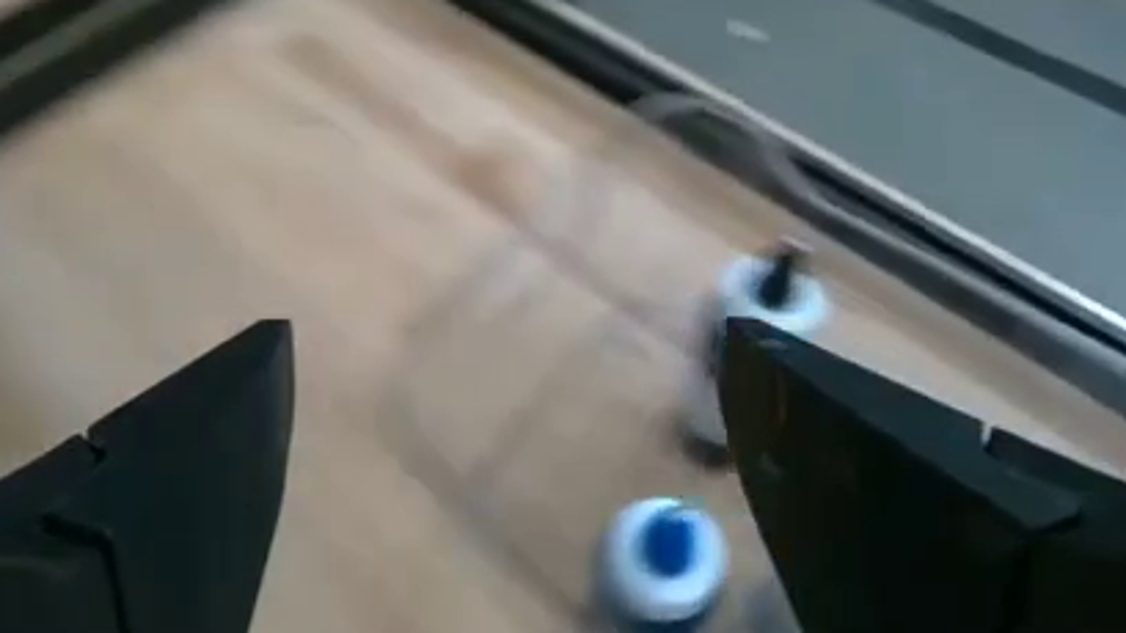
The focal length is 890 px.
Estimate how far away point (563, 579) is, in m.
0.318
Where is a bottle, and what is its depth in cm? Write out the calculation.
Pixel: (667, 554)
Opposite edges: (599, 562), (711, 610)
Apparent size = sqrt((711 - 599)**2 + (610 - 562)**2) = 122 px
Actual size ~ 3.5 cm
Distance = focal length * actual size / apparent size = 890 * 3.5 / 122 = 25.5 cm
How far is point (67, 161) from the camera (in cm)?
46.0
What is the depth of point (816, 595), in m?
0.085
